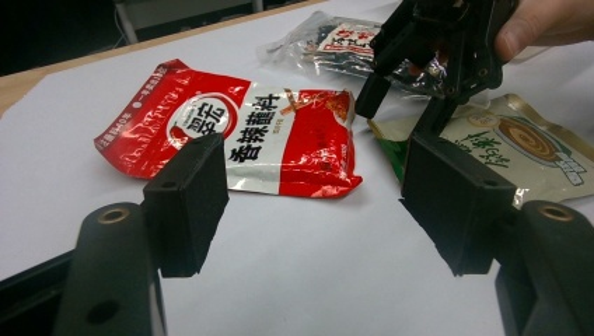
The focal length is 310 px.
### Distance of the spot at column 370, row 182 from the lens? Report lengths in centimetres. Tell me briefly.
I'd estimate 25.0 centimeters.

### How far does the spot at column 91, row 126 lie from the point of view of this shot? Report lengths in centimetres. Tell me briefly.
Close to 30.3 centimeters.

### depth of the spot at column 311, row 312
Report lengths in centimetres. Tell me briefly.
Around 17.7 centimeters.

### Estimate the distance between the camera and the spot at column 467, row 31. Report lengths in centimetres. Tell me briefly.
I'd say 21.3 centimeters.

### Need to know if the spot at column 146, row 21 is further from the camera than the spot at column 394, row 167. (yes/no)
Yes.

